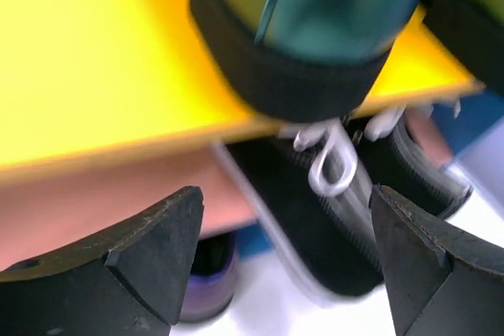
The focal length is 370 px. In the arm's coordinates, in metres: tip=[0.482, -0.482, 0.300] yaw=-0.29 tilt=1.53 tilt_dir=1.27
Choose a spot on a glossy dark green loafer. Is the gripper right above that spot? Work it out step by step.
Glossy dark green loafer: pixel (303, 2)
Where the gripper would land: (219, 328)
Error right in the image ≈ -0.009 m (measured parallel to the ground, though from here the point appears right of the landing spot)
Error up in the image ≈ 0.035 m
Image right, in the arm's axes = (cos(yaw), sin(yaw)) = (cos(-0.29), sin(-0.29)) = (0.958, -0.286)
Image up, in the arm's axes = (-sin(yaw), cos(yaw)) = (0.286, 0.958)
Move = error right · image right + error up · image up = -0.009 · (0.958, -0.286) + 0.035 · (0.286, 0.958) = (0.001, 0.036) m
New position = tip + move = (0.482, -0.482) + (0.001, 0.036) = (0.483, -0.446) m
Distance to move = √(0.001² + 0.036²) = 0.036 m
Lined up (within 0.02 m)? 0.036 ≥ 0.02, so no
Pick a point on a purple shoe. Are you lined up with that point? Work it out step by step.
Purple shoe: pixel (212, 283)
Where the gripper would land: (219, 328)
Error right in the image ≈ -0.016 m
Error up in the image ≈ 0.010 m
Image right, in the arm's axes = (cos(yaw), sin(yaw)) = (cos(-0.29), sin(-0.29)) = (0.958, -0.286)
Image up, in the arm's axes = (-sin(yaw), cos(yaw)) = (0.286, 0.958)
Move = error right · image right + error up · image up = -0.016 · (0.958, -0.286) + 0.010 · (0.286, 0.958) = (-0.012, 0.014) m
New position = tip + move = (0.482, -0.482) + (-0.012, 0.014) = (0.470, -0.468) m
Distance to move = √((-0.012)² + 0.014²) = 0.018 m
Lined up (within 0.02 m)? 0.018 < 0.02, so yes
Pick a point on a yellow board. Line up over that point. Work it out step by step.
Yellow board: pixel (105, 74)
Where the gripper would land: (219, 328)
Error right in the image ≈ -0.077 m
Error up in the image ≈ 0.039 m
Image right, in the arm's axes = (cos(yaw), sin(yaw)) = (cos(-0.29), sin(-0.29)) = (0.958, -0.286)
Image up, in the arm's axes = (-sin(yaw), cos(yaw)) = (0.286, 0.958)
Move = error right · image right + error up · image up = -0.077 · (0.958, -0.286) + 0.039 · (0.286, 0.958) = (-0.063, 0.059) m
New position = tip + move = (0.482, -0.482) + (-0.063, 0.059) = (0.419, -0.423) m
Distance to move = √((-0.063)² + 0.059²) = 0.086 m
Already lined up (within 0.02 m)? 0.086 ≥ 0.02, so no
